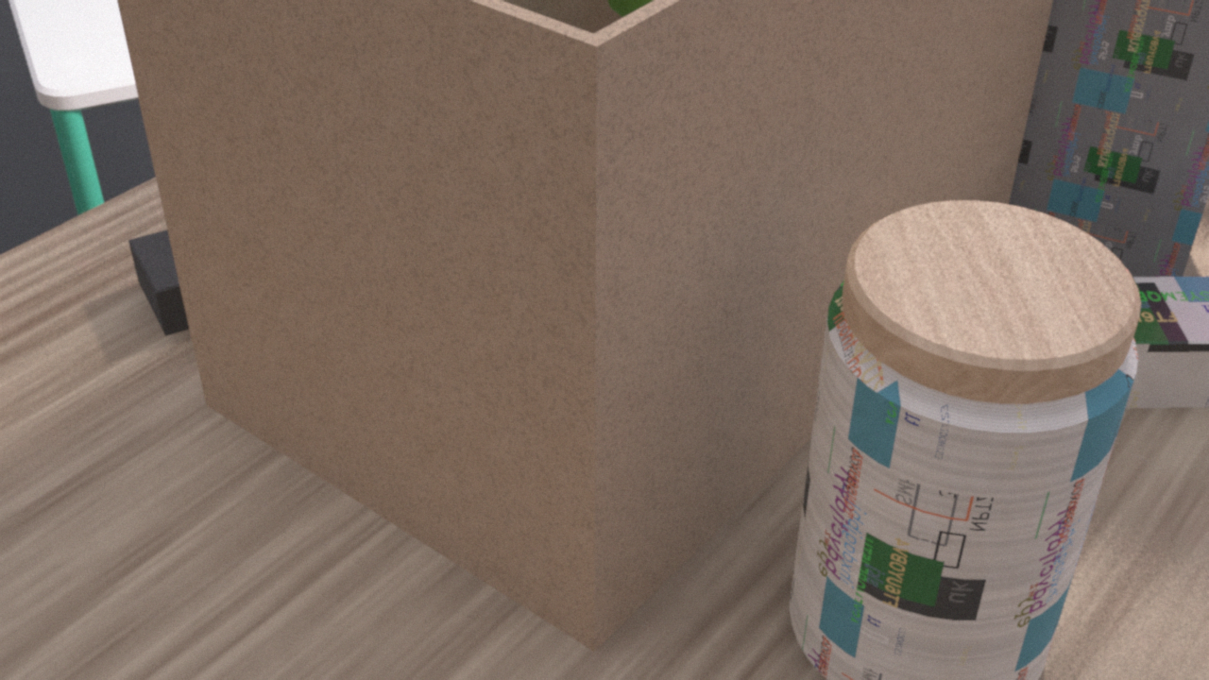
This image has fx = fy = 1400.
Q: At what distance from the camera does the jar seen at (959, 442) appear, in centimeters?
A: ~36.9 centimeters.
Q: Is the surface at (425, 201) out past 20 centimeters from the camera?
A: Yep.
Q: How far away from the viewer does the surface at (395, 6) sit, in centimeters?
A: ~37.1 centimeters.
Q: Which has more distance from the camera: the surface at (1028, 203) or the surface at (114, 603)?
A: The surface at (1028, 203).
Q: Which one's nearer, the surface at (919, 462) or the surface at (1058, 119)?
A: The surface at (919, 462).
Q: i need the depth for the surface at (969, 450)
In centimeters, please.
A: ~36.9 centimeters.
